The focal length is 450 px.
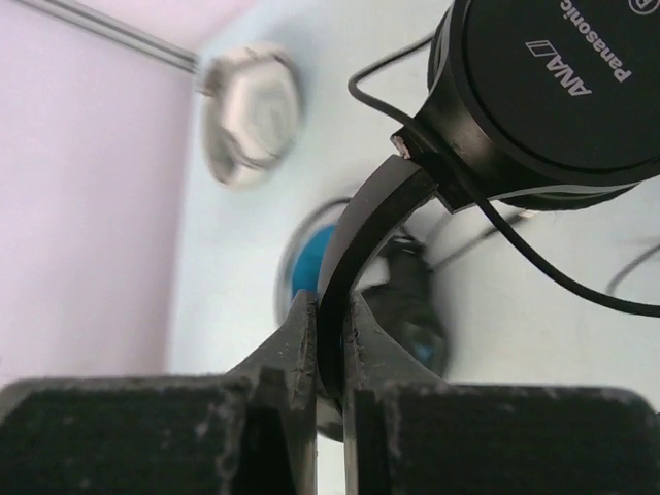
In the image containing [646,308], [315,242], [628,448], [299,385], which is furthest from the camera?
[315,242]

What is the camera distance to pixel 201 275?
2.367ft

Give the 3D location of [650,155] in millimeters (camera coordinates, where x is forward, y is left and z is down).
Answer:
(89, -65, -19)

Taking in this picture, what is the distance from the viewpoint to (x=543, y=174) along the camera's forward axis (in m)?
0.09

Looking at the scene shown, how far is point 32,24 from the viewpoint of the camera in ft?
2.42

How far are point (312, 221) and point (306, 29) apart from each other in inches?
10.66

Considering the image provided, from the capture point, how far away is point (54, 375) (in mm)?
731

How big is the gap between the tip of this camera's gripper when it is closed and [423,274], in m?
0.23

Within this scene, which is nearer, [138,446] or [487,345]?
[138,446]

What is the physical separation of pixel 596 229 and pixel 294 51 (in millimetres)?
462

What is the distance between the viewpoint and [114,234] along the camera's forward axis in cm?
80.6

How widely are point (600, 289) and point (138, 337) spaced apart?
76.8cm

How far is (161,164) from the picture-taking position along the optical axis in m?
0.87

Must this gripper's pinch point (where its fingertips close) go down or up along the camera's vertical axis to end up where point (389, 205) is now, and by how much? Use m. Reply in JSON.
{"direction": "up", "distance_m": 0.029}

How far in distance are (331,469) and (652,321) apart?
32.2cm

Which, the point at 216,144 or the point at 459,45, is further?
the point at 216,144

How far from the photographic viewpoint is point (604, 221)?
0.29 m

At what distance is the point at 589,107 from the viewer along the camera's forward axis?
9.0 centimetres

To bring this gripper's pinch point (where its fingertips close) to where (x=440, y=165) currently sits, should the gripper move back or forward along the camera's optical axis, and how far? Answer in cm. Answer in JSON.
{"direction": "back", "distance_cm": 3.9}

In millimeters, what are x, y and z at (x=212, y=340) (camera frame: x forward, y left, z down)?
(665, 175, 140)

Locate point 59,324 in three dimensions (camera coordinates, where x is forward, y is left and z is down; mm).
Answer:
(740, 453, 129)

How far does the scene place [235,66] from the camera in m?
0.53

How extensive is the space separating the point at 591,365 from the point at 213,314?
51.9 cm

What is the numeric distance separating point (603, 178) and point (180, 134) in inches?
35.85

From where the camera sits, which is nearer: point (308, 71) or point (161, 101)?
point (308, 71)

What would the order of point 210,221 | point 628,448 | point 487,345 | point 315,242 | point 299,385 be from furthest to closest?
point 210,221 → point 315,242 → point 487,345 → point 299,385 → point 628,448

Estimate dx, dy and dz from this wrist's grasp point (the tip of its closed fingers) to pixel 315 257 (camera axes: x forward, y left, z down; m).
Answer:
(0.316, 0.016, -0.008)
